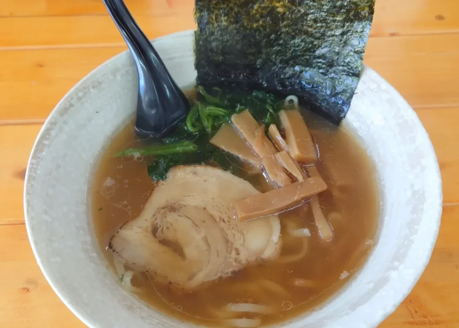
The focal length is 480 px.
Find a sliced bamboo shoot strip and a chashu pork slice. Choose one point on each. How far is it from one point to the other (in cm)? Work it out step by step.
Sliced bamboo shoot strip: pixel (278, 199), depth ≈ 23.4 cm
Chashu pork slice: pixel (195, 229), depth ≈ 23.4 cm
Offset in the image plane ≈ 4.3 cm
Depth offset = 23.4 - 23.4 = 0.0 cm
Straight-line distance = √(offset in the image plane² + depth offset²) = √(4.3² + 0.0²) = 4.3 cm
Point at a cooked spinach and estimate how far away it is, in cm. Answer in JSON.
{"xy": [204, 129], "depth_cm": 26.6}
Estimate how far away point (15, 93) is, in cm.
29.4
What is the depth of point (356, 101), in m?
0.253
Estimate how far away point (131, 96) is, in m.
0.254
